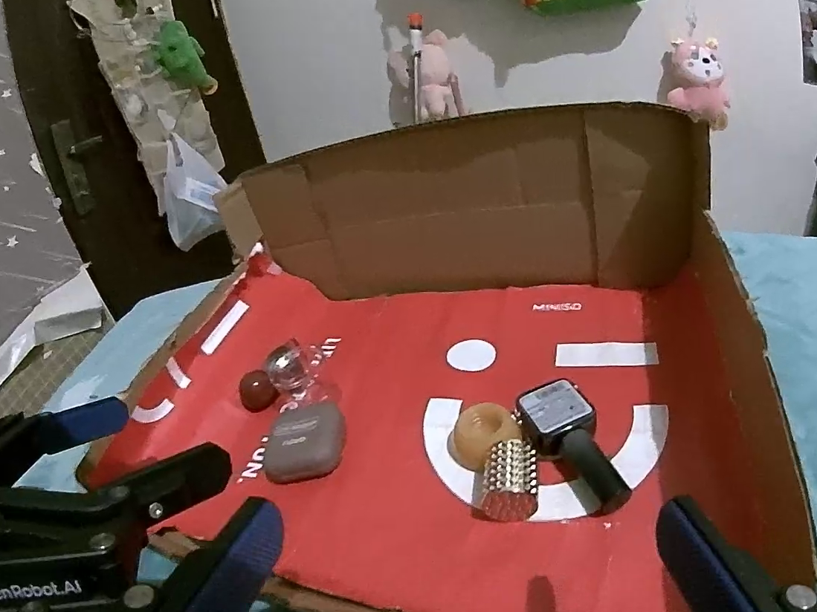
How big is the studded gold cylinder at <509, 472> along its longest side?
Options: 7.9 cm | 3.7 cm
=> 3.7 cm
How wide does the studded gold cylinder at <509, 472> measure?
Options: 21.0 cm | 10.2 cm | 2.4 cm | 5.0 cm
=> 2.4 cm
